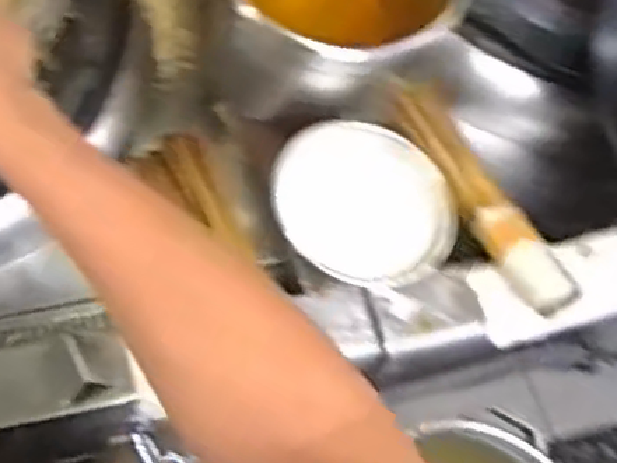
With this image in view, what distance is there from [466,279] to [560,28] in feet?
0.981

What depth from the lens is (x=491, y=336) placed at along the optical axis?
92.8 centimetres

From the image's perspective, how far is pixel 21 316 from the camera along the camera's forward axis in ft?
2.838

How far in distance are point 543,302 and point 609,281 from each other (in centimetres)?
10.2

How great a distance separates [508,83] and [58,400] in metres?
0.797

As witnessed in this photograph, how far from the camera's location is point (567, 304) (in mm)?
914

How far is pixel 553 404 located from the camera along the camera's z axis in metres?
1.757

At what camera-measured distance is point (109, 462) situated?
110.4cm

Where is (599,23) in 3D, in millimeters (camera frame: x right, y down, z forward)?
(271, -205, 926)

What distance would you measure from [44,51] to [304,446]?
22.13 inches

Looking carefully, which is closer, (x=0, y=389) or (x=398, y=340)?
(x=0, y=389)

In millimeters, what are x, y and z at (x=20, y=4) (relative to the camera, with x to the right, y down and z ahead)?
(-279, -220, 800)

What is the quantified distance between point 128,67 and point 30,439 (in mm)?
491

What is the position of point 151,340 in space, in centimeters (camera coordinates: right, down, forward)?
(-7.5, 5.2, 40.8)

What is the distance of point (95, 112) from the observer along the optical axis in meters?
0.883

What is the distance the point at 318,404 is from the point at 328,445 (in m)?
0.017

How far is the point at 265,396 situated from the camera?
388 mm

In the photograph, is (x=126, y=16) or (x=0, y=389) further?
(x=126, y=16)

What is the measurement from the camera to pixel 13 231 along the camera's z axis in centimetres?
87.4

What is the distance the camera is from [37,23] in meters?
0.804
